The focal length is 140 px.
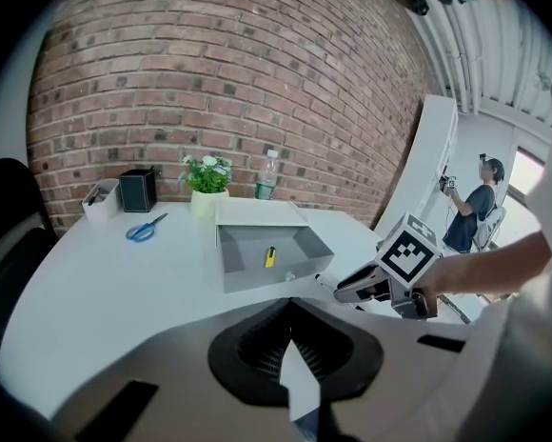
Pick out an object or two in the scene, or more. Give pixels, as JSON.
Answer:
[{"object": "black holder", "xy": [138, 189]}]

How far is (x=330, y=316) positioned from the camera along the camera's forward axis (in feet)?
0.23

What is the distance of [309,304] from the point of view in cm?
9.2

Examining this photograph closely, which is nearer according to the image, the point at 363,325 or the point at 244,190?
the point at 363,325

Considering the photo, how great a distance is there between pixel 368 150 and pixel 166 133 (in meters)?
1.01

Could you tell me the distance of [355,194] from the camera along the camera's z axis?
88.5cm

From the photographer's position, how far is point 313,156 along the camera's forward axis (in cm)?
62.5

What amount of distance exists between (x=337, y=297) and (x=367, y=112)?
2.996 feet

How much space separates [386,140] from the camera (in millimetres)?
754

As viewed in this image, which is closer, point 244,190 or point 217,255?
point 217,255

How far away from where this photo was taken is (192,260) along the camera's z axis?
0.28 m

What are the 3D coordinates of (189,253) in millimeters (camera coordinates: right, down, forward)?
(-190, 71, 289)

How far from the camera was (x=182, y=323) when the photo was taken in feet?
0.54

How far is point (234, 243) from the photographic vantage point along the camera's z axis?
0.34 meters

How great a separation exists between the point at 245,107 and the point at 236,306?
0.57m

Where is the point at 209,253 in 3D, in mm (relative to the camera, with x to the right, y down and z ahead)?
(-149, 73, 306)

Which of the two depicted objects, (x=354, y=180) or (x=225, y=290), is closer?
(x=225, y=290)

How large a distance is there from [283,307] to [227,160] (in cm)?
50.4
